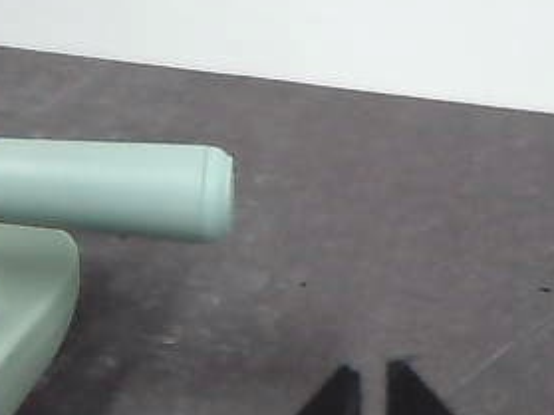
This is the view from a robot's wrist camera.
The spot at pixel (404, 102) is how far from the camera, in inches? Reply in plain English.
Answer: Estimated at 28.4 in.
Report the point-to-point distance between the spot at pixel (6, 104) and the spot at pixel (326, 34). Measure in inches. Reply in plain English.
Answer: About 9.9 in apart.
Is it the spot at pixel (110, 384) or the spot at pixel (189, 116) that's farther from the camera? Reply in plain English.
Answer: Probably the spot at pixel (189, 116).
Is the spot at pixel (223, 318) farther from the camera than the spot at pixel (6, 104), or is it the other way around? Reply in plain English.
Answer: The spot at pixel (6, 104) is further.
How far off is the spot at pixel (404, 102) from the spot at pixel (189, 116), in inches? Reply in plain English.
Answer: Straight line: 7.0 in.
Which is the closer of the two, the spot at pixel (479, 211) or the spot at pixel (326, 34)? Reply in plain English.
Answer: The spot at pixel (479, 211) is closer to the camera.
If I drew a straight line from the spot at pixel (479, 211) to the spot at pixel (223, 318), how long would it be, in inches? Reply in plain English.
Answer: 7.8 in or so.
